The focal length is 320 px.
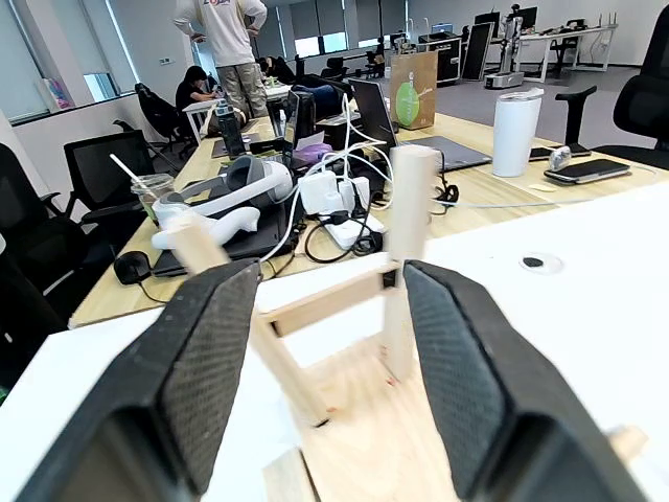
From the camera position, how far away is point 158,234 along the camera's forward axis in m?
0.594

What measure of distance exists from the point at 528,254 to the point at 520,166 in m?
0.352

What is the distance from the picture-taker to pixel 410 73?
118.5 cm

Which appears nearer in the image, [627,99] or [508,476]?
[508,476]

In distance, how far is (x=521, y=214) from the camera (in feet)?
1.938

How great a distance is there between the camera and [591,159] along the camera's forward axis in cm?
74.8

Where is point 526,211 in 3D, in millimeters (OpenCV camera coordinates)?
(366, -89, 600)

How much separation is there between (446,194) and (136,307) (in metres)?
0.623

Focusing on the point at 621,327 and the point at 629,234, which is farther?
the point at 629,234

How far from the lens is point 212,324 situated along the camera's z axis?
0.069m

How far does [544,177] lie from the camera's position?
71.4 cm

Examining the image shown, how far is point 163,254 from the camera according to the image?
0.601 metres

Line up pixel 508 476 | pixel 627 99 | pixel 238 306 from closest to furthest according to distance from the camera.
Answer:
pixel 508 476, pixel 238 306, pixel 627 99

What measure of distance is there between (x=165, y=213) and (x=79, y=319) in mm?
227

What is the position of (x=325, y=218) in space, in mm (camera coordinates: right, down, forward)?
(-14, -82, 627)

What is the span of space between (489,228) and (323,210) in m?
0.311

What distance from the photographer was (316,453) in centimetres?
28.0

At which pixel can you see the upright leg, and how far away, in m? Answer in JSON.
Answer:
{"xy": [412, 209], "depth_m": 0.217}
